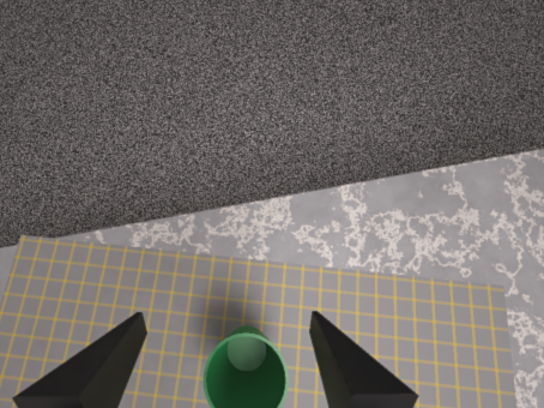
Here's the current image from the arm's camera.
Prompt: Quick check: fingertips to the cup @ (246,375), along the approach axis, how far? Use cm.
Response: Approx. 9.8 centimeters.

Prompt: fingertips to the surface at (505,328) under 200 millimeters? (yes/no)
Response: No

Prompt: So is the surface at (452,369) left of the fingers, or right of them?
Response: Right, no doubt.

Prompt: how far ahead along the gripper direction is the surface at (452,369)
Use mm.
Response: I'd say 107 millimeters.

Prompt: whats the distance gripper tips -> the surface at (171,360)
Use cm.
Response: Looks like 23.6 centimeters.

